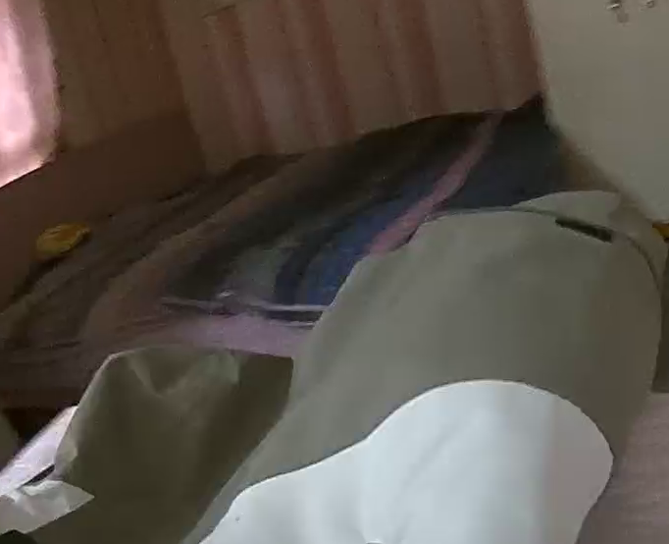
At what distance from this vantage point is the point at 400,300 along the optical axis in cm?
22.9

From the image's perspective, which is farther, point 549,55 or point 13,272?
point 13,272

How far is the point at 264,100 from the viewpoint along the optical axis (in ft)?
11.457

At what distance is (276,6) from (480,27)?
1.150m

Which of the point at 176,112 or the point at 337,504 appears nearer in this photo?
the point at 337,504

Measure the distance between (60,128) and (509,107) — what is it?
7.717ft

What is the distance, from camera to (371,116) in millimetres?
3269

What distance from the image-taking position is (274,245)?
1.628 meters

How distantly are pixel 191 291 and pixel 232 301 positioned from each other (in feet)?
0.618

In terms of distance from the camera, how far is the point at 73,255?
255.9cm

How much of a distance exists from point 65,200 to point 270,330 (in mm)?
1980

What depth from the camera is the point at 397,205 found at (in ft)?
5.534

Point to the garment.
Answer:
(498,307)

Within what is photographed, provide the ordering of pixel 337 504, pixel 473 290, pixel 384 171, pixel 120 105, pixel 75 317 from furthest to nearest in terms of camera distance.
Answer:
pixel 120 105
pixel 384 171
pixel 75 317
pixel 473 290
pixel 337 504

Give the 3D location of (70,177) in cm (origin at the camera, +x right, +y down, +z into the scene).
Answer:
(-139.2, -54.6, 294.7)

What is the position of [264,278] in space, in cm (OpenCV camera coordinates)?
(-16.9, 1.2, 145.6)

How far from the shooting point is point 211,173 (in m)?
3.825

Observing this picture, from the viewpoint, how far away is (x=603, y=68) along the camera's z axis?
213.5 cm
